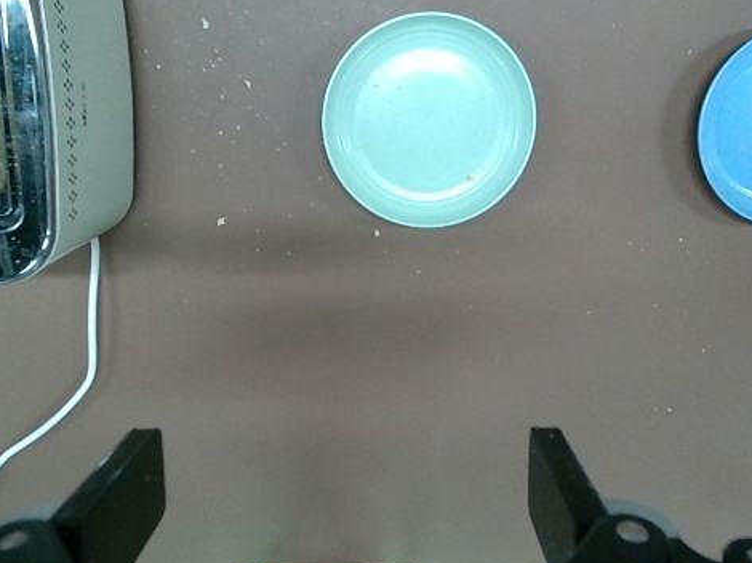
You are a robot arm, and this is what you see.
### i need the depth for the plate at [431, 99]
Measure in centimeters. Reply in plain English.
The camera is 58.7cm from the plate at [431, 99].

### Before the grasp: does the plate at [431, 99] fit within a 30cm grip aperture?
Yep

